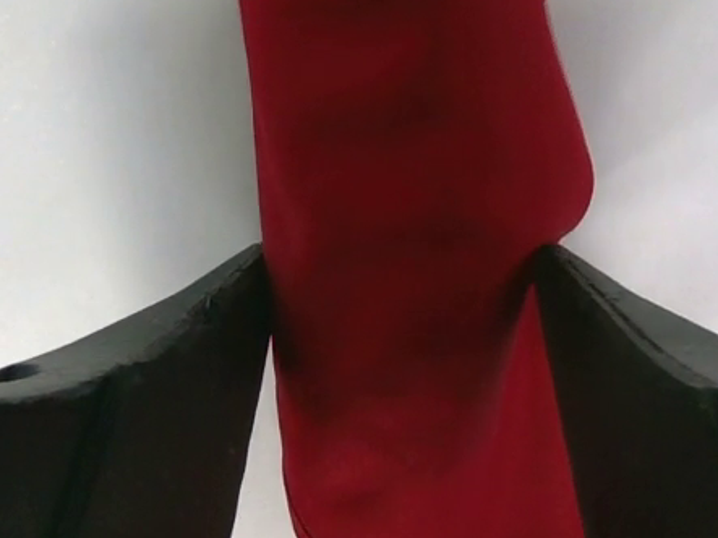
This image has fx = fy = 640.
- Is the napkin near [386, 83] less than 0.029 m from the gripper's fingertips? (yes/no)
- no
